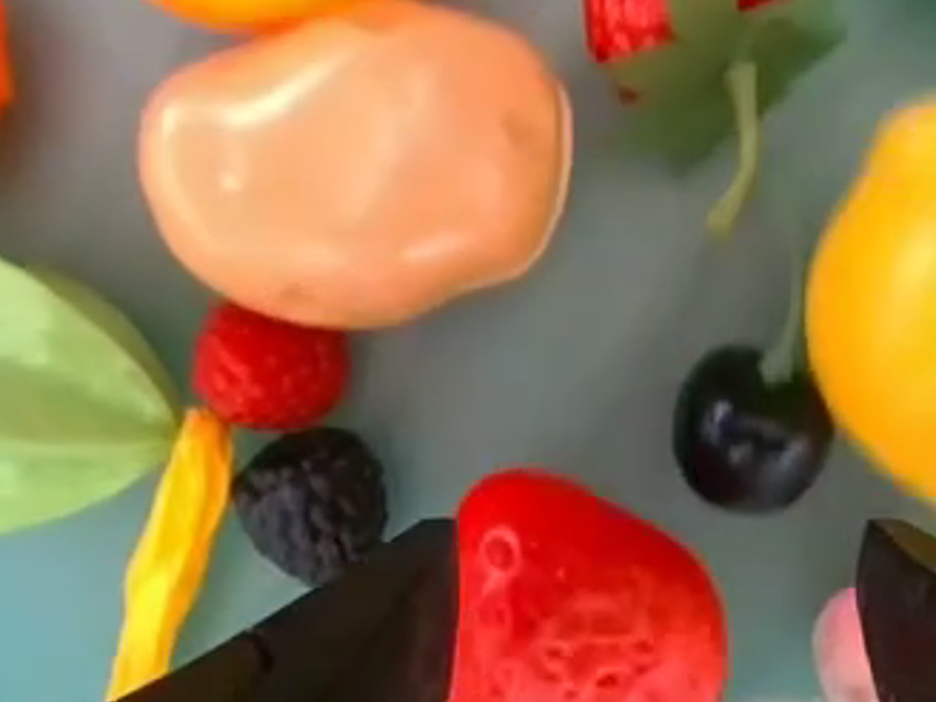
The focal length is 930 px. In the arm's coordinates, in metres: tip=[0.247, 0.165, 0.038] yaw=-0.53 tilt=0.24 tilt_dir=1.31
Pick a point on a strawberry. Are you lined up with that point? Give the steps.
Strawberry: at (586, 629)
Where the gripper would land: (664, 519)
Error right in the picture ~ -0.010 m
Error up in the picture ~ -0.011 m
Picture right, in the arm's axes = (cos(yaw), sin(yaw)) = (cos(-0.53), sin(-0.53)) = (0.863, -0.506)
Picture up, in the arm's axes = (-sin(yaw), cos(yaw)) = (0.506, 0.863)
Move = error right * picture right + error up * picture up = -0.010 * (0.863, -0.506) + (-0.011) * (0.506, 0.863) = (-0.014, -0.004) m
Goal = tip + move = (0.247, 0.165) + (-0.014, -0.004) = (0.233, 0.161) m
Distance to move = sqrt((-0.014)**2 + (-0.004)**2) = 0.015 m
Lined up (within 0.02 m)? 0.015 < 0.02, so yes
